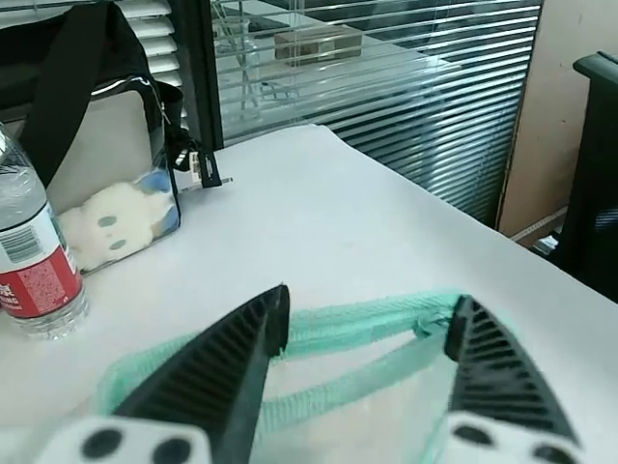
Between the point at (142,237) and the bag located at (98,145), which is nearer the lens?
The bag located at (98,145) is closest.
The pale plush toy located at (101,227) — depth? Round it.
I'd estimate 15 in.
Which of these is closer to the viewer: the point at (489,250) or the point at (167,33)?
Going with the point at (489,250).
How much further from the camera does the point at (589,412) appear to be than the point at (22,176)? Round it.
Just about 2 in.
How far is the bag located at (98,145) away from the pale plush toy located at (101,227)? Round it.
Looks like 3 in.
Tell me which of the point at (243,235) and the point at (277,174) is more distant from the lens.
The point at (277,174) lies farther out.
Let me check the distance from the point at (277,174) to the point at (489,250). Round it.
Just about 10 in.
